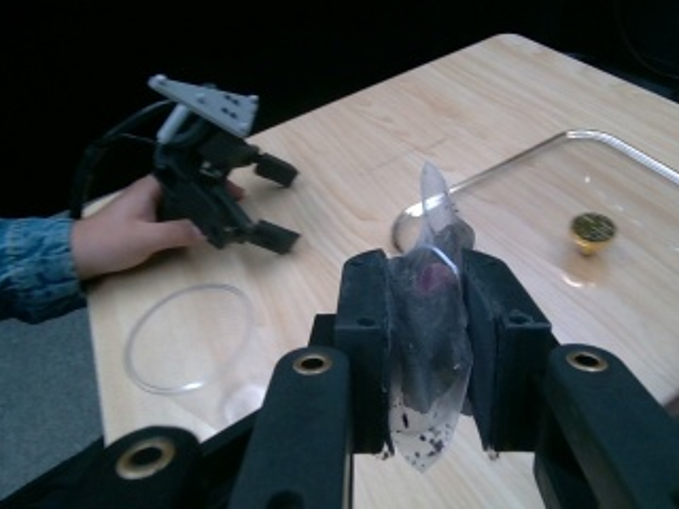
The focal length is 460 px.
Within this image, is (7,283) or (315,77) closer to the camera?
(7,283)

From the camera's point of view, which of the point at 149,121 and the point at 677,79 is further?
the point at 677,79

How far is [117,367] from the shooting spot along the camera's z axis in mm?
368

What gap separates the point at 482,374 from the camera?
81 millimetres

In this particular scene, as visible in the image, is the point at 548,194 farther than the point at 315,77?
No

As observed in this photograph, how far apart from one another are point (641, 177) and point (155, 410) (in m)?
0.442

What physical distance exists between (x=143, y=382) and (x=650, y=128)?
0.512 m

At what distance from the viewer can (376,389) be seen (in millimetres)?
76

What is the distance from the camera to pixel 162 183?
0.375m

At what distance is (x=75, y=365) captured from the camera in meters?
1.235

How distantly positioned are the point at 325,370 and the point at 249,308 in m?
0.323

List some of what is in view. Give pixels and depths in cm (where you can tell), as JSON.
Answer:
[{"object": "gold knob", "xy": [593, 227], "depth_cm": 32.7}, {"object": "clear sachet", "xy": [431, 319]}]

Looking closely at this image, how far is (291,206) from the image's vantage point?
46.1 cm

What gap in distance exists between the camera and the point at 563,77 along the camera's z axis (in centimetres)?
52.5

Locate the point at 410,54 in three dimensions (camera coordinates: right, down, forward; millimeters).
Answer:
(161, -451, 1024)

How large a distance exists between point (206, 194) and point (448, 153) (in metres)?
0.244

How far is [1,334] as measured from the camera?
136.4 cm

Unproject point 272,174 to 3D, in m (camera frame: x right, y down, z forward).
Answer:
(-0.065, -0.079, 0.467)
